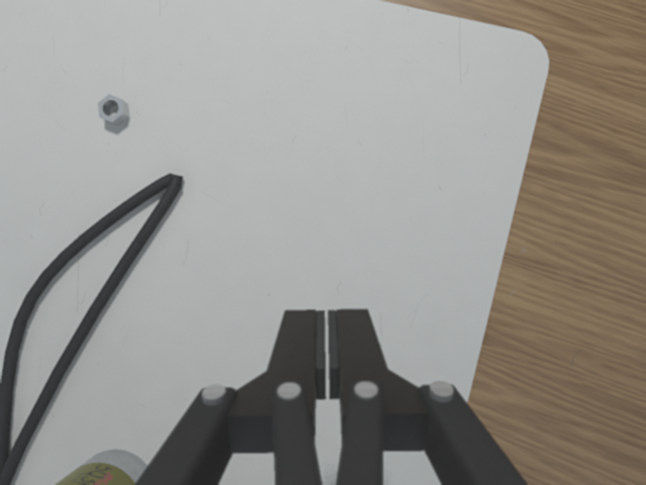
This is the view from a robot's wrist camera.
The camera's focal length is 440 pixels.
Estimate the distance from the camera to the nut at (108, 105).
22.7 cm
Estimate the camera's range to the spot at pixel (79, 272).
22.6 cm
Depth of the spot at pixel (589, 243) from the viewer?
21.3 cm
please estimate depth for the spot at pixel (77, 180)
22.9 cm
I want to know how far the spot at pixel (575, 7) is from the camera.
21.9 cm
Estimate the real-world distance between the spot at pixel (575, 7) and the nut at (108, 105).
24.4 cm
The spot at pixel (240, 61) to the spot at pixel (77, 180), how far?
10.6 cm
Distance of the spot at pixel (312, 108) from the lens?
22.4 cm
